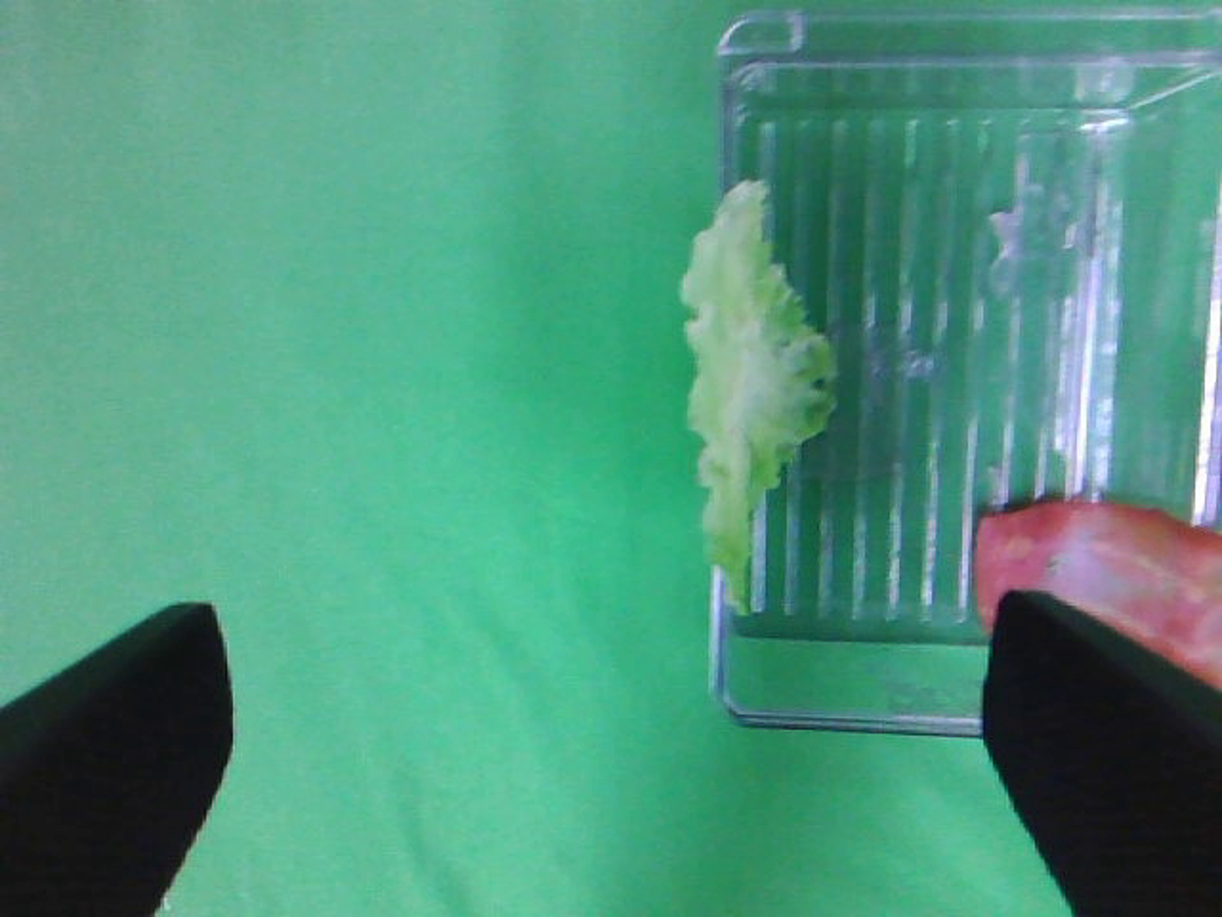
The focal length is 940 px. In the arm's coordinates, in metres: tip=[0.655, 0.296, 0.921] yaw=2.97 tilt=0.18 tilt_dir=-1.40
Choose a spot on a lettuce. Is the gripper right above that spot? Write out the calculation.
Lettuce: pixel (760, 400)
Where the gripper would land: (633, 404)
Offset right in the picture ≈ 0.041 m
Offset up in the picture ≈ 0.004 m
Picture right, in the arm's axes = (cos(yaw), sin(yaw)) = (cos(2.97), sin(2.97)) = (-0.985, 0.171)
Picture up, in the arm's axes = (-sin(yaw), cos(yaw)) = (-0.171, -0.985)
Move = offset right × picture right + offset up × picture up = 0.041 × (-0.985, 0.171) + 0.004 × (-0.171, -0.985) = (-0.041, 0.003) m
Goal = tip + move = (0.655, 0.296) + (-0.041, 0.003) = (0.614, 0.299) m
Length of the move = √((-0.041)² + 0.003²) = 0.041 m
Lined up (within 0.02 m)? 0.041 ≥ 0.02, so no
